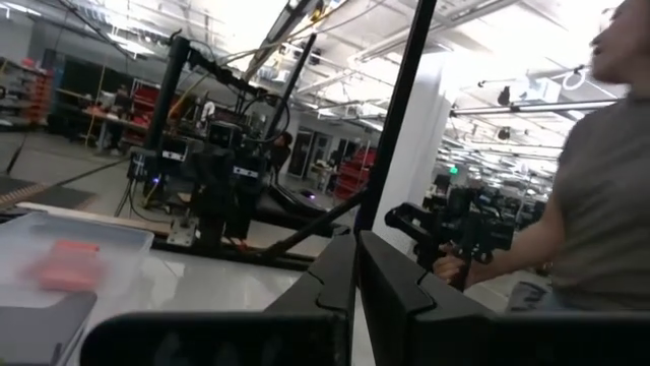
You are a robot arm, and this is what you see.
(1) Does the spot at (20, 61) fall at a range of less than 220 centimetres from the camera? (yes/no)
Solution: no
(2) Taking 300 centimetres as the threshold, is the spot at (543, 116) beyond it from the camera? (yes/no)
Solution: yes
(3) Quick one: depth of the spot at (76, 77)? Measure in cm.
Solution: approx. 411 centimetres
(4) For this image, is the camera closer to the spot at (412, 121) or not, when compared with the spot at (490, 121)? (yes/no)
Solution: yes
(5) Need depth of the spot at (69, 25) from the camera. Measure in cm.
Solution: approx. 406 centimetres
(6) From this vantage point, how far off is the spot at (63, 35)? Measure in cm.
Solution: approx. 406 centimetres
